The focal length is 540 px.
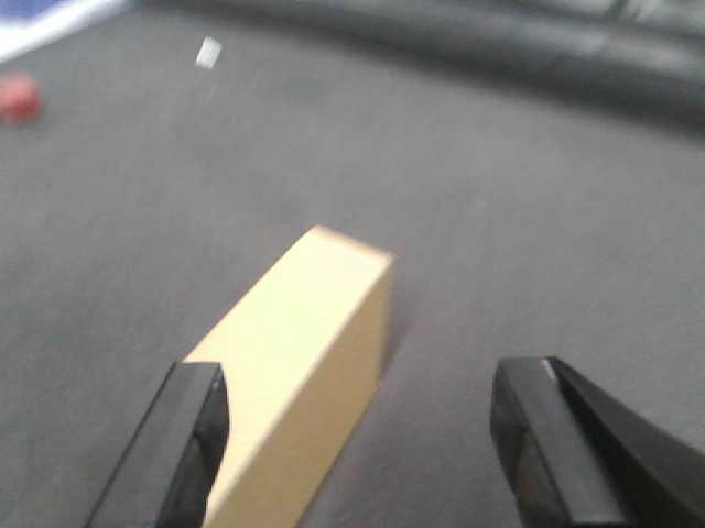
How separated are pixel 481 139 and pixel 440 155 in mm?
68

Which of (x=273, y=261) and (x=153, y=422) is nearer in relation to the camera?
(x=153, y=422)

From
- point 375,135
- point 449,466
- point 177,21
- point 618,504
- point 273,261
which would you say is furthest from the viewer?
point 177,21

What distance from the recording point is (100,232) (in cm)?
59.6

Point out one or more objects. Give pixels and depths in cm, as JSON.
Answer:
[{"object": "belt", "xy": [496, 198], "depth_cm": 63.9}, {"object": "cardboard box", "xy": [310, 352], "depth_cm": 27.7}]

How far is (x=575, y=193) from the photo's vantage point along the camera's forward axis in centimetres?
63.8

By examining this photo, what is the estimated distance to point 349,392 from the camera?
1.187 ft

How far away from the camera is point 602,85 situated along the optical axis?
0.78 meters

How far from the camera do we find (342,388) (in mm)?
337

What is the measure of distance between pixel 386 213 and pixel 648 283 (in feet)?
0.90

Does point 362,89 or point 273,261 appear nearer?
point 273,261

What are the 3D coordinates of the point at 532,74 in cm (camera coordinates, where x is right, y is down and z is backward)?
(26.5, -25.1, -80.6)

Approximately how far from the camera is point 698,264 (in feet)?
1.79

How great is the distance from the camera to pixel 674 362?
0.46m

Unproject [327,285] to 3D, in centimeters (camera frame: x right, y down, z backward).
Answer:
(-1.4, 2.3, -31.2)

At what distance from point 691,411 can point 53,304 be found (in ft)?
1.83

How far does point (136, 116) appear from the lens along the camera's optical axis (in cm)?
78.8

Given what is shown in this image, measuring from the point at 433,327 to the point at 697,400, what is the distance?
0.704 ft
